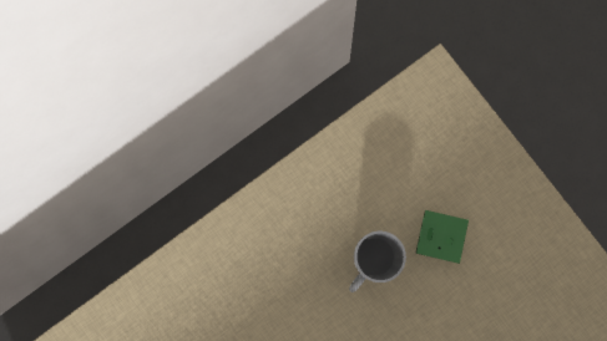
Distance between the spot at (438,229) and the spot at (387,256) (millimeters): 98 mm
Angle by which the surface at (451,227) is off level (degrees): 0°
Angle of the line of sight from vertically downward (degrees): 8°
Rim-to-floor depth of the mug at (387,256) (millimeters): 104 mm
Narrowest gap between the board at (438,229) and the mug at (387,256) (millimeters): 32 mm
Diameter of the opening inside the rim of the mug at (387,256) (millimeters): 72 mm
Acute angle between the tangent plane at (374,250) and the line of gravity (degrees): 90°
